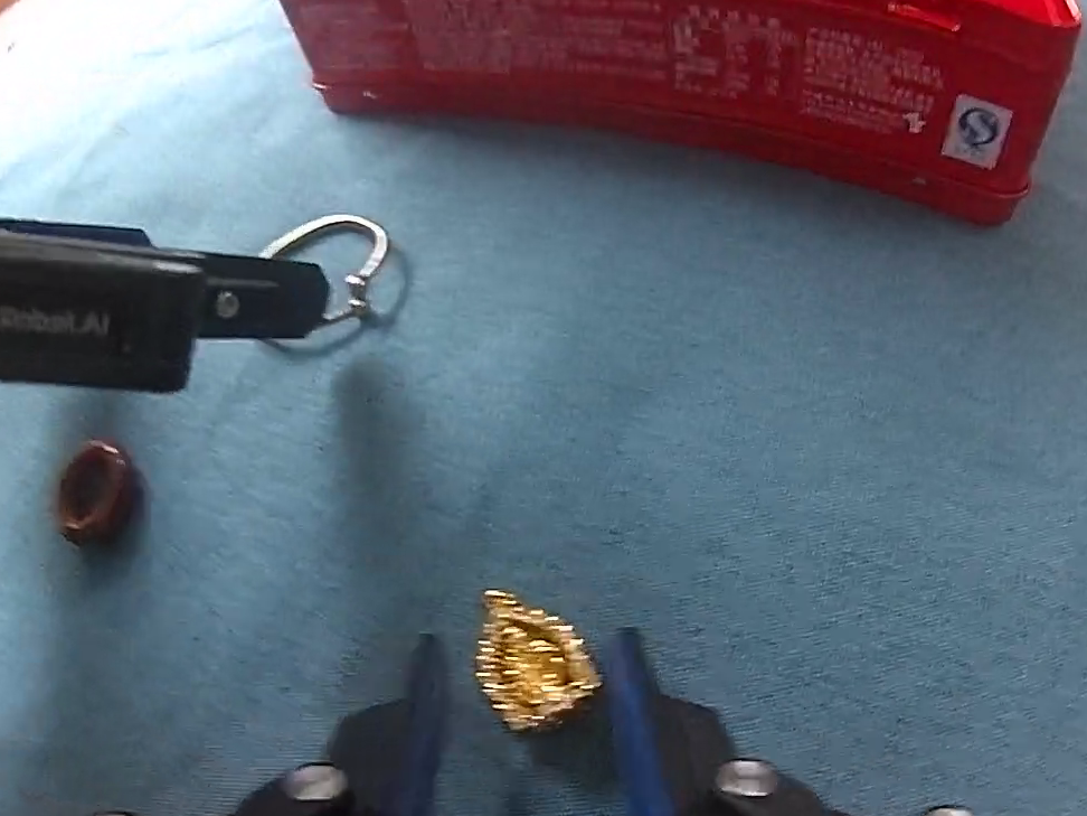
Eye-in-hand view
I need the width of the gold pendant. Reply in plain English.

The gold pendant has a width of 2.0 centimeters.

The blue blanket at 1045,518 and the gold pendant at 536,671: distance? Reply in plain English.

The straight-line distance between the blue blanket at 1045,518 and the gold pendant at 536,671 is 11.4 centimeters.

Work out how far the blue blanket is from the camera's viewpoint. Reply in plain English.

The blue blanket appears at a camera distance of 11.8 centimeters.

